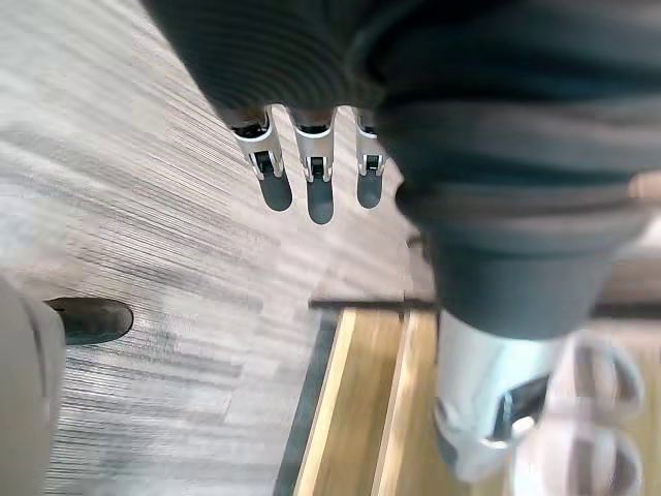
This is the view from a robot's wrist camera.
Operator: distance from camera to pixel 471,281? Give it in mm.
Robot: 62 mm.
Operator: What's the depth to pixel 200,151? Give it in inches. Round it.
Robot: 23 in.
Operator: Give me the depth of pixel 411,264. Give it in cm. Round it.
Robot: 91 cm.
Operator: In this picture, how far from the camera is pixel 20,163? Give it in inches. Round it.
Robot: 17 in.
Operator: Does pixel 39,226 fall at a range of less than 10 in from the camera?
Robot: No.
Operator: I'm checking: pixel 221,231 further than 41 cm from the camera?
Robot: Yes.
